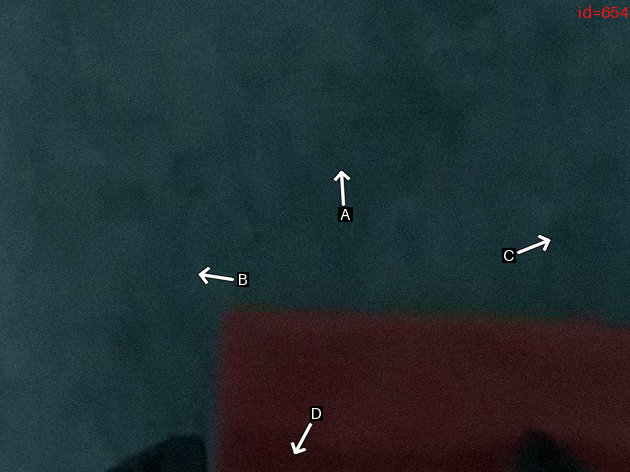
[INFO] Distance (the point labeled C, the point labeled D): 4.0 cm
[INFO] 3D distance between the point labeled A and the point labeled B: 2.2 cm
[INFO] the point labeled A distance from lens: 12.8 cm
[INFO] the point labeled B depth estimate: 12.9 cm
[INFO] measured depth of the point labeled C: 12.8 cm
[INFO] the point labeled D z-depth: 12.3 cm
